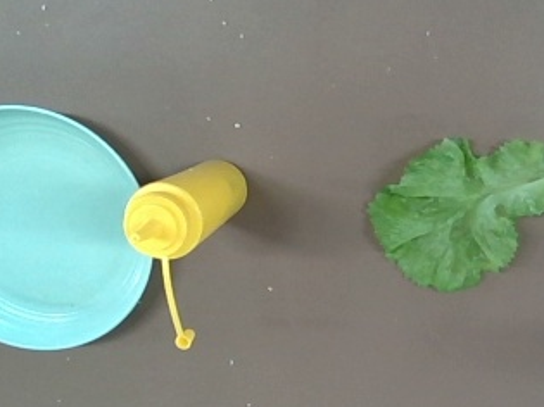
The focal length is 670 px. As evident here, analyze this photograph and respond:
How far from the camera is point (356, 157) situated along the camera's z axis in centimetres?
53.0

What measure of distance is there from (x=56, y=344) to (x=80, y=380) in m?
0.05

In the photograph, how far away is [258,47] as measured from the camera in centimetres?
52.8

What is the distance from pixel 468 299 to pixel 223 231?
0.688 ft

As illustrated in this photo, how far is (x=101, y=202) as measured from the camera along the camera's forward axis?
0.57 meters

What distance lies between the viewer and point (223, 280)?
22.44 inches

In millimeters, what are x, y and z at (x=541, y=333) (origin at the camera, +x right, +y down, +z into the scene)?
(225, 109, 528)

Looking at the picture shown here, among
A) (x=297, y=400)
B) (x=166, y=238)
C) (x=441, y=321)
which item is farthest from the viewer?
(x=297, y=400)

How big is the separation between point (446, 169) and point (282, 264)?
156 mm

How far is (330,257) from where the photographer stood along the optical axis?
21.62 inches

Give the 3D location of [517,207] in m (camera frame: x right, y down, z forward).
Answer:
(0.189, 0.003, 0.497)

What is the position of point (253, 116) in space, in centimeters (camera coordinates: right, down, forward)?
(-1.3, -6.8, 53.9)

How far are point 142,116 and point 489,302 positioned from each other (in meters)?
0.32

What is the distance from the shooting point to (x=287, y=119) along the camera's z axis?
1.754 ft

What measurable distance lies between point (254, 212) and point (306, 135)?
7.6 cm

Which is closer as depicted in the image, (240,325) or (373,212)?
(373,212)

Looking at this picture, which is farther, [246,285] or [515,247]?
[246,285]

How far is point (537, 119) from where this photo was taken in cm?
49.8

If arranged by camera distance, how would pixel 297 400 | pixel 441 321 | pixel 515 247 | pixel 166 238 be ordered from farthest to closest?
pixel 297 400 → pixel 441 321 → pixel 515 247 → pixel 166 238

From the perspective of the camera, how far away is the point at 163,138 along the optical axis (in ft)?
1.82

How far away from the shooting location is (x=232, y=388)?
0.59 meters

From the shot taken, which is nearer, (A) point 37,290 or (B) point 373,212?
(B) point 373,212

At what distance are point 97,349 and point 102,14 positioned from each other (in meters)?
0.28
